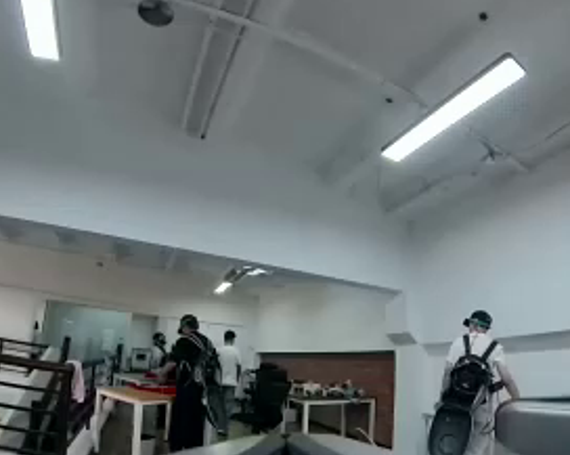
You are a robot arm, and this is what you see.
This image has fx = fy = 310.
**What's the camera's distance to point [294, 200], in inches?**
143.2 in, roughly.

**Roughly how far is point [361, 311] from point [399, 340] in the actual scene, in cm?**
Looks like 122.9 cm.

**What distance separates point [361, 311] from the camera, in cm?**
That's 492.3 cm.

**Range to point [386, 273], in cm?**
380.8 cm or so.

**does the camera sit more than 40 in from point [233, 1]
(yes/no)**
Yes

